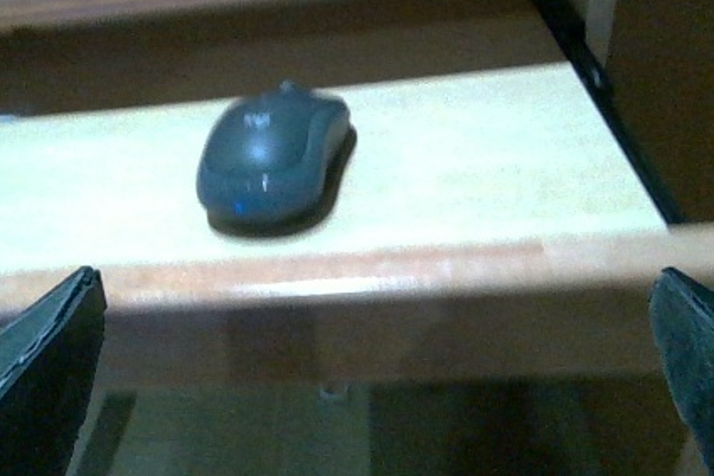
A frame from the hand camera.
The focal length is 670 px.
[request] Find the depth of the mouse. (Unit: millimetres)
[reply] 265 mm
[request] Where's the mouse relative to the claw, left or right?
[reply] left
